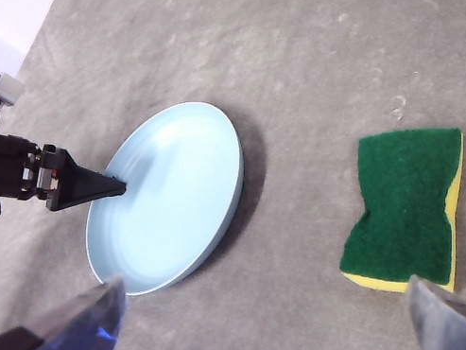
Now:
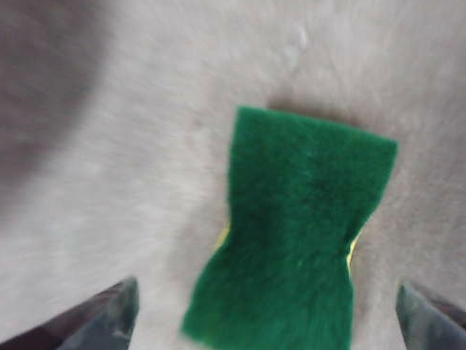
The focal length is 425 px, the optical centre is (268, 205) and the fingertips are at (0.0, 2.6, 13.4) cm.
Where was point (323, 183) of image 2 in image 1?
[413, 163]
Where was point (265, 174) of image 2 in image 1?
[376, 169]
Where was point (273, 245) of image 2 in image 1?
[388, 208]
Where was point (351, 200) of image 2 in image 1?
[434, 169]
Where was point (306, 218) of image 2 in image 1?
[406, 186]
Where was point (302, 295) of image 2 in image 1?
[410, 230]
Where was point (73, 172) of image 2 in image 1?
[280, 211]
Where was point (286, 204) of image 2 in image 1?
[392, 182]
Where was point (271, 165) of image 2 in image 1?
[379, 162]
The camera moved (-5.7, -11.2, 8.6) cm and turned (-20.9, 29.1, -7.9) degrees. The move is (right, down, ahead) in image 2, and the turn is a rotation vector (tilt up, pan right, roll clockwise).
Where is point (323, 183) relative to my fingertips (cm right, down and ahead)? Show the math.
Match in image 1: (413, 163)
Lens distortion: small
Corrected for the turn = (413, 163) rotated by (20.9, -29.1, 7.9) degrees = (209, 3)
Disparity in y = 3 - 183 = -180 px
Pixels from centre = 3 - 205 = -202 px
Depth = (focal length * move down - pixels from centre * move ahead) / disparity = (425 * (-11.2) - (-202) * 8.6) / (-180) = (-4760 - (-1737.2)) / (-180) = -3022.8 / (-180) = 16.8 cm
Right of the camera = (x - centre x) * depth / focal length = (323 - 268) * 16.8 / 425 = 2.2 cm
Down from the camera = (y - centre y) * depth / focal length = (183 - 205) * 16.8 / 425 = -0.9 cm
Offset = (right, down, depth) - fingertips = (2.2, -0.9, 16.8) - (0.0, 2.6, 13.4) = (2.2, -3.5, 3.4) cm
Would the fingertips close on that exact spot? no
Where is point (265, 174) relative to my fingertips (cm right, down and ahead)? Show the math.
Match in image 1: (376, 169)
Lens distortion: small
Corrected for the turn = (376, 169) rotated by (20.9, -29.1, 7.9) degrees = (170, -1)
Disparity in y = -1 - 174 = -175 px
Pixels from centre = -1 - 205 = -206 px
Depth = (focal length * move down - pixels from centre * move ahead) / disparity = (425 * (-11.2) - (-206) * 8.6) / (-175) = (-4760 - (-1771.6)) / (-175) = -2988.4 / (-175) = 17.1 cm
Right of the camera = (x - centre x) * depth / focal length = (265 - 268) * 17.1 / 425 = -0.1 cm
Down from the camera = (y - centre y) * depth / focal length = (174 - 205) * 17.1 / 425 = -1.2 cm
Offset = (right, down, depth) - fingertips = (-0.1, -1.2, 17.1) - (0.0, 2.6, 13.4) = (-0.1, -3.8, 3.7) cm
Would the fingertips close on that exact spot? no
